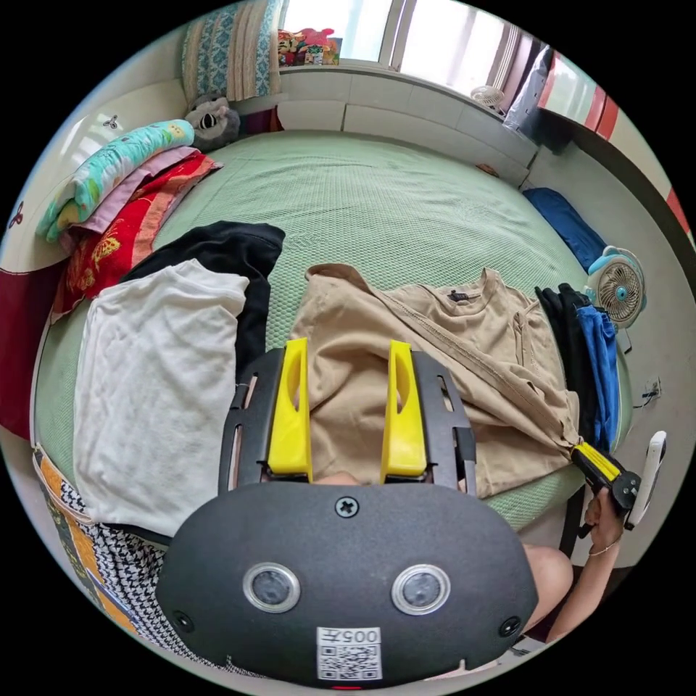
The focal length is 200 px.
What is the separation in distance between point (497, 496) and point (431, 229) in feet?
1.657

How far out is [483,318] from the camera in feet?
0.984

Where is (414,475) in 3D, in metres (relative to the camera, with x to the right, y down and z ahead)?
(0.023, 0.044, 0.062)

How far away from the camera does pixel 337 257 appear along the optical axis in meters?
0.304

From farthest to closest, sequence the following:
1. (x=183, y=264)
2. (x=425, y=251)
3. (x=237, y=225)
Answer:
(x=425, y=251) > (x=237, y=225) > (x=183, y=264)

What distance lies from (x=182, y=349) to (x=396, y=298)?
10.32 inches

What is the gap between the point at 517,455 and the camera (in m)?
0.221

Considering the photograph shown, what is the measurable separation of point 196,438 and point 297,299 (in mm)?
208

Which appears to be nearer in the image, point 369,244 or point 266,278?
point 266,278

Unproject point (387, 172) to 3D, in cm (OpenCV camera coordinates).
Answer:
(12.3, -59.7, 51.5)

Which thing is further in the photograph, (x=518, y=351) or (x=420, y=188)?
(x=420, y=188)

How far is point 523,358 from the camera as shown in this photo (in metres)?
0.279

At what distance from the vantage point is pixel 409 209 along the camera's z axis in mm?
401

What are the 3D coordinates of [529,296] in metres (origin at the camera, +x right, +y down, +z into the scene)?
(0.402, -0.123, 0.340)

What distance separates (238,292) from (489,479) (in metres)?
0.384

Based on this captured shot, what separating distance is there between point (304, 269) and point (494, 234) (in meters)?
0.530

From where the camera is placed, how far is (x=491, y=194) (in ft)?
2.006

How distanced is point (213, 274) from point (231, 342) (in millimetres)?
83

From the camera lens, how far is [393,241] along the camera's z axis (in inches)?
13.29

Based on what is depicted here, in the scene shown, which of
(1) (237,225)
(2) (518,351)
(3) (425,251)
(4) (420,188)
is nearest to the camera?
(1) (237,225)

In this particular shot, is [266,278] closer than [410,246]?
Yes

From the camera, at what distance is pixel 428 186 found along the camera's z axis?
20.11 inches

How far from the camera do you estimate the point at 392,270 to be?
0.308 metres
